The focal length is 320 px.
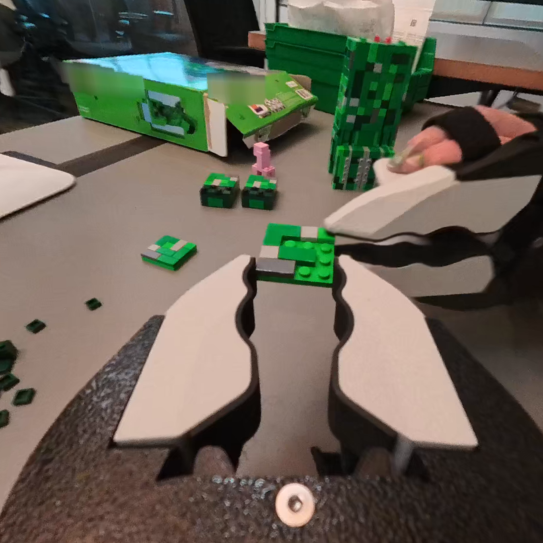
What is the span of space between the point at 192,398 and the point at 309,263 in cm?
7.9

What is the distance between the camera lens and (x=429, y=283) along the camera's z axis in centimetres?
15.6

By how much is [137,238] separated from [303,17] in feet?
1.827

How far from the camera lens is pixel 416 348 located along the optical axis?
0.264 ft

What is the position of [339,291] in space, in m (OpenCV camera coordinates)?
(0.023, 0.007, 0.104)

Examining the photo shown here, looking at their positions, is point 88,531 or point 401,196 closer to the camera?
point 88,531

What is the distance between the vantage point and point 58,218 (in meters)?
0.320

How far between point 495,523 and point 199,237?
28.5cm

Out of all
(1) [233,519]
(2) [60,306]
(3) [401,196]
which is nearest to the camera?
(1) [233,519]

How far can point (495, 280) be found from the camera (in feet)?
0.533

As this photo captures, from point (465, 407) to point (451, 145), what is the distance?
0.120 m

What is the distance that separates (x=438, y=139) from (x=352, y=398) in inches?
5.23

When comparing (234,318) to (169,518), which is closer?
(169,518)

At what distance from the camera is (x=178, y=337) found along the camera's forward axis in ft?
0.286

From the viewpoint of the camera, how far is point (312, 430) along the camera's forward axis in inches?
6.61

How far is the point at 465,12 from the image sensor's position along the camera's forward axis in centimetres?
310.4

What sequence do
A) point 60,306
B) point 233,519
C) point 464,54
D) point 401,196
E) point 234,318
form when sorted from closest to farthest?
point 233,519 → point 234,318 → point 401,196 → point 60,306 → point 464,54

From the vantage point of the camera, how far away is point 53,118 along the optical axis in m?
2.579

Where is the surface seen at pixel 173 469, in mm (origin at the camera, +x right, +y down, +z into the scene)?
(-19, 39, 63)

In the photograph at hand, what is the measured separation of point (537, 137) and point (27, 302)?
311 mm

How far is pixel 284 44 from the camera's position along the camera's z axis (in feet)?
2.132

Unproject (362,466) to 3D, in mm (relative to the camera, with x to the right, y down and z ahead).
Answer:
(17, 35, 56)

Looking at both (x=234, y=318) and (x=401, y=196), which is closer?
(x=234, y=318)
